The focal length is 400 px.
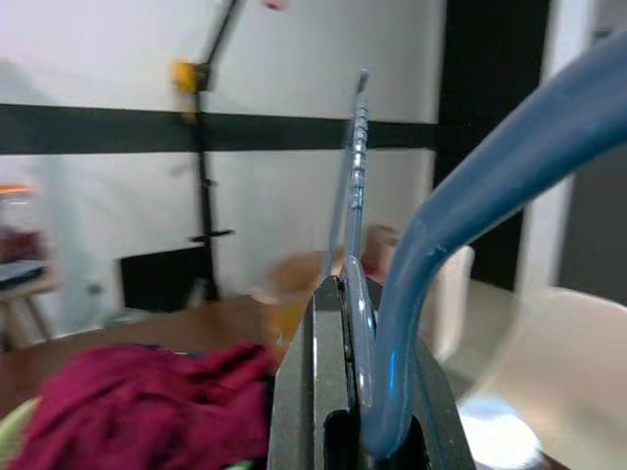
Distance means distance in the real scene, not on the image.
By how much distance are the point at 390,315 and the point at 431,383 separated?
0.022m

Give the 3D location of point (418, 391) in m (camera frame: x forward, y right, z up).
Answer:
(0.068, 0.018, -0.028)

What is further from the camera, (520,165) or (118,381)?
(118,381)

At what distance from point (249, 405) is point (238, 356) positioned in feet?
0.295

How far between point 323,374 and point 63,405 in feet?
1.383

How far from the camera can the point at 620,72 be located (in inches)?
1.42

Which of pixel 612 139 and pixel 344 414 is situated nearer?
pixel 612 139

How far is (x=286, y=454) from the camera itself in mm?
62

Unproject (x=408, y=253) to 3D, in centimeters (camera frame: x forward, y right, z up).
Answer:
(5.6, 1.3, -0.3)

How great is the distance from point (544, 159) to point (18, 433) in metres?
0.498

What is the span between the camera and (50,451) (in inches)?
13.27

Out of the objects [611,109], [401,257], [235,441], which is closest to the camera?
[611,109]

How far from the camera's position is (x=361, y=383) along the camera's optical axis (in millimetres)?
68

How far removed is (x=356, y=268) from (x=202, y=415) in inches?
14.72

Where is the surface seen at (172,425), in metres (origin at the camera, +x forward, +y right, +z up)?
(0.383, -0.135, -0.188)

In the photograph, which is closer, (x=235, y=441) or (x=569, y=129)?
(x=569, y=129)

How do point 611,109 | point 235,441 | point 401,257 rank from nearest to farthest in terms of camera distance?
point 611,109 → point 401,257 → point 235,441

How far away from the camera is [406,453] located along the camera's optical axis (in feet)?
0.208

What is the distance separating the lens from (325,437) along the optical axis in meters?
0.063

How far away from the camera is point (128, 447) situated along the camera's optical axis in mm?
356

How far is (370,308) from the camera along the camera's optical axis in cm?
8.3

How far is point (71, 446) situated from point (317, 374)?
15.07 inches

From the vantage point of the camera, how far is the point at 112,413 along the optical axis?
38.1cm
